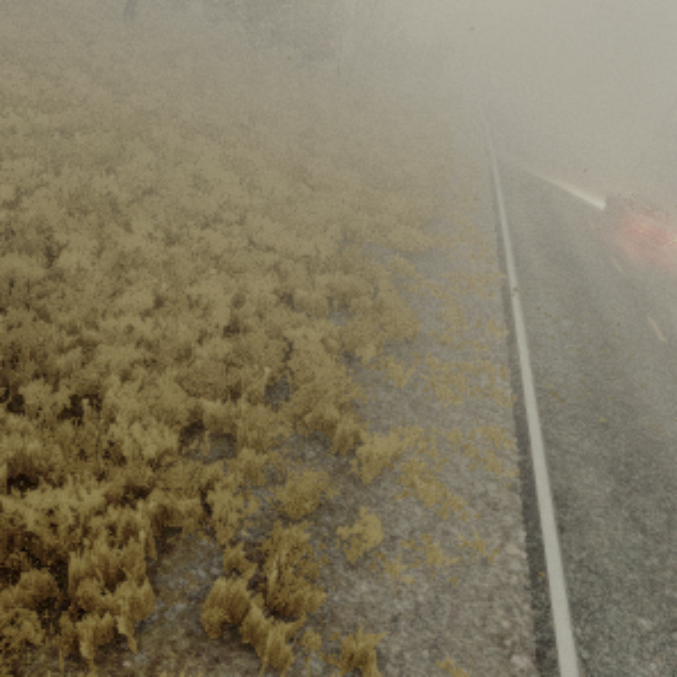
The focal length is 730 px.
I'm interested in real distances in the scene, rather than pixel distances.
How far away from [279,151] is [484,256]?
229 inches

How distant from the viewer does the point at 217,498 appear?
259 inches

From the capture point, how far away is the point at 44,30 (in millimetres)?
20330

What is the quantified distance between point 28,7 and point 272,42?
12.3 meters

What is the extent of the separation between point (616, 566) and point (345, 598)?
10.4 feet

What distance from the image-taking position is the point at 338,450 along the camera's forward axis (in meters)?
8.40

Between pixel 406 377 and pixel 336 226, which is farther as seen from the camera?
pixel 336 226

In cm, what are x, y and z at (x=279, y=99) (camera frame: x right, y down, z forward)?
(-174, -776, 2385)

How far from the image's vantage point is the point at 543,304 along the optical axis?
1498 centimetres

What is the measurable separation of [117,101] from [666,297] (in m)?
14.7

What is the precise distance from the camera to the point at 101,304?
8.99m

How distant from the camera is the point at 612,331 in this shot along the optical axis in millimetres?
14712

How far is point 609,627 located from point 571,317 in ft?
28.9

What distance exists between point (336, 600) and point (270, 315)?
4.94 meters

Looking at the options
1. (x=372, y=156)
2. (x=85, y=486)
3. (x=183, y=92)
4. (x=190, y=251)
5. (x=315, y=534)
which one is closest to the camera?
(x=85, y=486)

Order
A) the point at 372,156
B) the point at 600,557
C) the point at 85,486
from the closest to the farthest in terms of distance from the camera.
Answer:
the point at 85,486
the point at 600,557
the point at 372,156

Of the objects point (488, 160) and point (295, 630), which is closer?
point (295, 630)

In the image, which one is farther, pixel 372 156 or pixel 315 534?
pixel 372 156

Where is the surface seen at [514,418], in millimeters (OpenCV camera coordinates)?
(2577, 1143, 10339)

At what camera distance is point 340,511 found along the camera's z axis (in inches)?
296

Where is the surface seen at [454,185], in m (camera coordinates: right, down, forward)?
(3.92, -5.07, 23.53)

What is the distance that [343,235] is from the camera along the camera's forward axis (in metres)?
15.4
